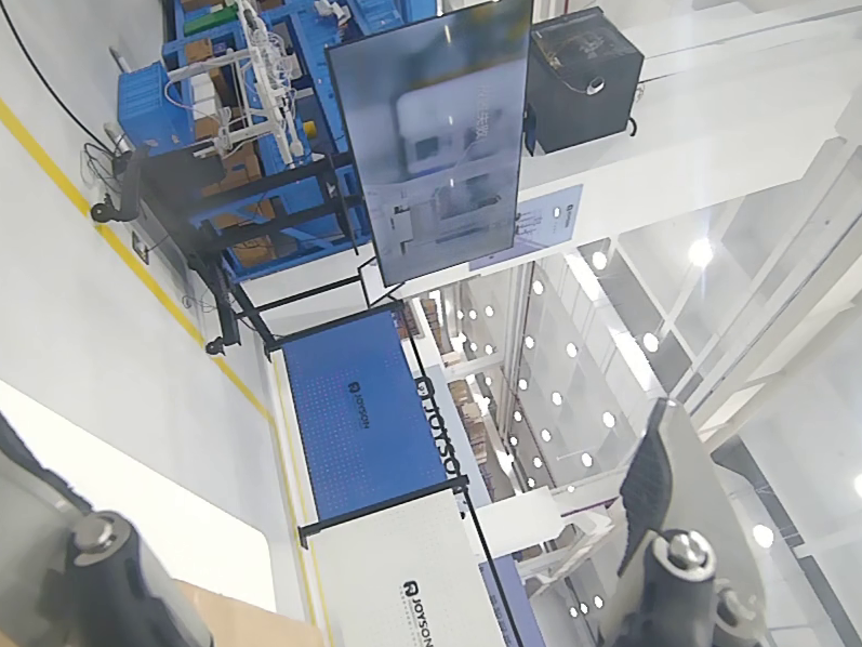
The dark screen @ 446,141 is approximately 0.802 m in width.
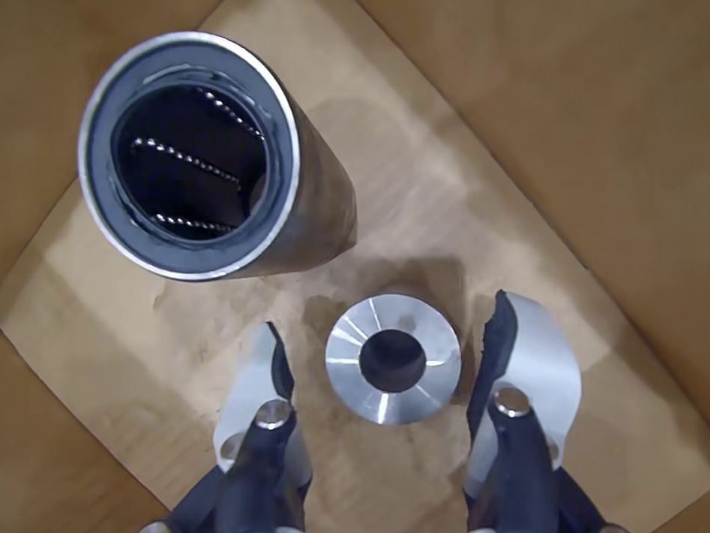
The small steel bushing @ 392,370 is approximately 0.037 m in width.
